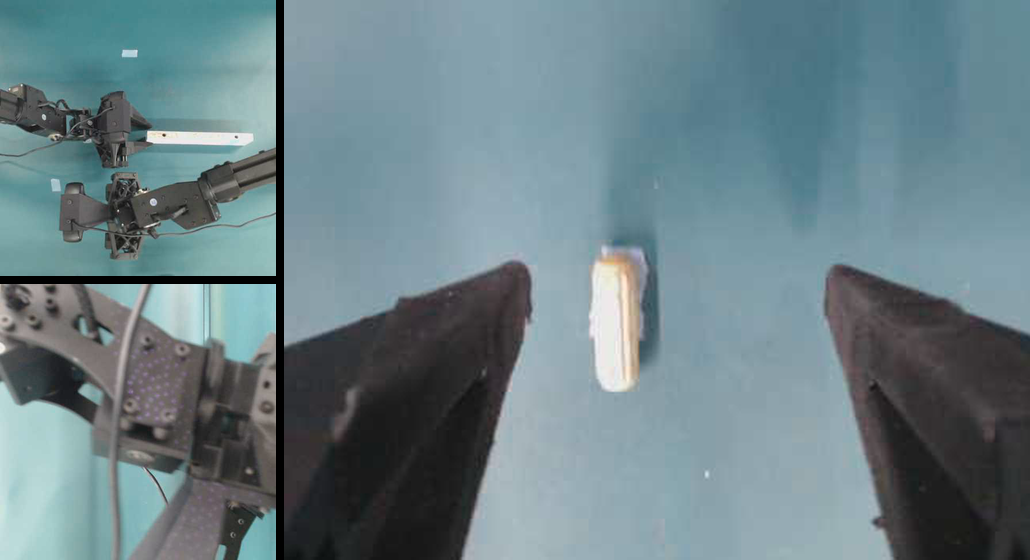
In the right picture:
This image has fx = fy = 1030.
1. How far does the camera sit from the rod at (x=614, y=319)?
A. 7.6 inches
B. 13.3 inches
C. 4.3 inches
A
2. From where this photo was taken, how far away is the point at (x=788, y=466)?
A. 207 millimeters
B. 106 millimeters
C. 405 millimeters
A
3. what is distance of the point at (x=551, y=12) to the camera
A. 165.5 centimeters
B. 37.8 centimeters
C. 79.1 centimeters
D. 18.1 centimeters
D
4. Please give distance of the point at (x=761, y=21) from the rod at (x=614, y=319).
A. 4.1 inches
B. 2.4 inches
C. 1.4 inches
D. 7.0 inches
B
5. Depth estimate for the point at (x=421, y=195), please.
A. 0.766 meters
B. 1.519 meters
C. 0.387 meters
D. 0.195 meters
D
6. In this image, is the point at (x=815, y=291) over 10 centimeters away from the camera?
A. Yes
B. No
A
